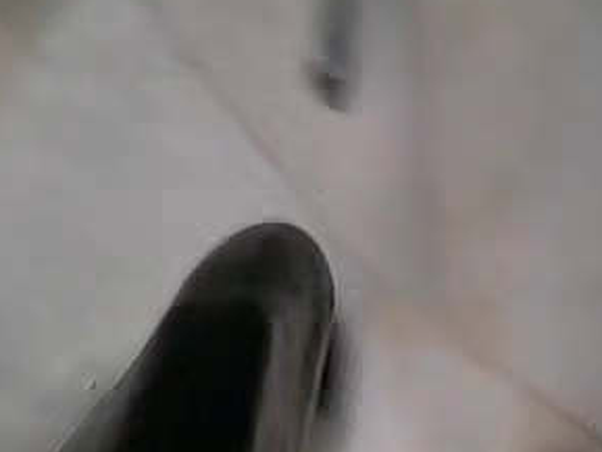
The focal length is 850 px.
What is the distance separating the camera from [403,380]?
25.79 inches

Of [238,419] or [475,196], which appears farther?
[475,196]

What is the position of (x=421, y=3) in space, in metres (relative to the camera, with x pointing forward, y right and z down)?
(0.638, 0.094, -0.171)

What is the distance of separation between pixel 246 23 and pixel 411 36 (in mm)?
126

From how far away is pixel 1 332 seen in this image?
2.185 ft

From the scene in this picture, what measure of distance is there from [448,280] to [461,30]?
0.634 ft

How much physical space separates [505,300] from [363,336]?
0.373ft

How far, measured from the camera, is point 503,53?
2.096 ft

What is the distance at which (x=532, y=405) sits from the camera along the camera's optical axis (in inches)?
25.60

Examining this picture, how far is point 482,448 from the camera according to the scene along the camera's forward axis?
655mm

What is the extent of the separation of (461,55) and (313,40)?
114 millimetres

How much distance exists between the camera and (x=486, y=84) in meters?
0.640

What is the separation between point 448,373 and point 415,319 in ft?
0.164

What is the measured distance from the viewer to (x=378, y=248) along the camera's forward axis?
0.650 m

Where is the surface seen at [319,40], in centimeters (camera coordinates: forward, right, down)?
(64.2, 1.6, -14.1)

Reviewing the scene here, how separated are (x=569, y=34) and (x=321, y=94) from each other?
200 mm

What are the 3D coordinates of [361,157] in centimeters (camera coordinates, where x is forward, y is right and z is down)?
(64.7, 4.8, -5.3)

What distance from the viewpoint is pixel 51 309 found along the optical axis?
2.177ft

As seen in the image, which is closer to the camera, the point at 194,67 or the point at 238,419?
the point at 238,419

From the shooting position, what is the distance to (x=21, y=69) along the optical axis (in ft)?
2.148
